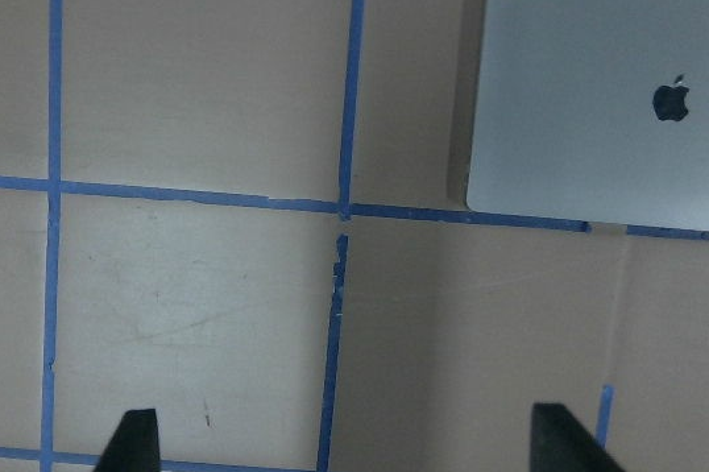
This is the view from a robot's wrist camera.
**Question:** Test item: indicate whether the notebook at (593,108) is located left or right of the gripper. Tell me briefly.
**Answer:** Right!

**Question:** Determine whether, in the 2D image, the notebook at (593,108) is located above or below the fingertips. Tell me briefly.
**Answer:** In the 2D image, the notebook at (593,108) is above the fingertips.

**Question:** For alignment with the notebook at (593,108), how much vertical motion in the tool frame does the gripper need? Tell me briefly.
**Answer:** 9.3 cm up relative to the gripper axis.

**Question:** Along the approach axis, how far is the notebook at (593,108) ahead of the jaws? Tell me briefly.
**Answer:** 34.8 cm more.

